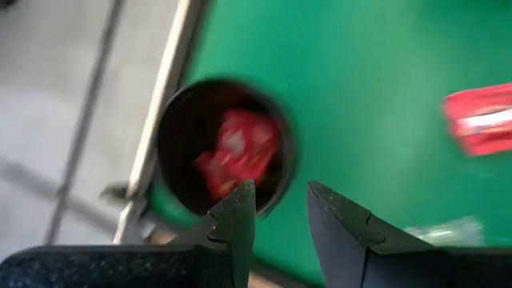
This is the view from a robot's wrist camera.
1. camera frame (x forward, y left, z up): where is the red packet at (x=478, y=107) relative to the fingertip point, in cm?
(17.1, -23.2, 6.2)
